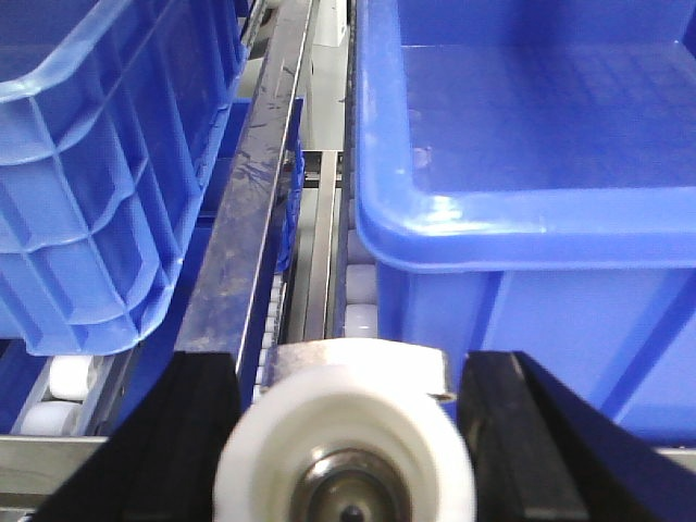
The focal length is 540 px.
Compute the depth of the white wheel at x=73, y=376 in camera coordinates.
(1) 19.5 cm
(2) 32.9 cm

2

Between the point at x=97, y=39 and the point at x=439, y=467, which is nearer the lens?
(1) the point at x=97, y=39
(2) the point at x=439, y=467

2

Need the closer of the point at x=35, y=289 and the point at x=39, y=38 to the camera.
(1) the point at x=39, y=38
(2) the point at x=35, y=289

2

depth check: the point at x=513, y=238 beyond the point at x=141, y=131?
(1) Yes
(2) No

2

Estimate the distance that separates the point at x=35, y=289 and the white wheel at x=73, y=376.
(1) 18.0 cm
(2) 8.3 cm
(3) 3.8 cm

2

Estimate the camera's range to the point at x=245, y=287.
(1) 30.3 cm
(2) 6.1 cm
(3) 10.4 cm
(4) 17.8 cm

1

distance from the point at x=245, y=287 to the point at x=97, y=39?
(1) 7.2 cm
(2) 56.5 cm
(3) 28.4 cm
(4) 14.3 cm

4

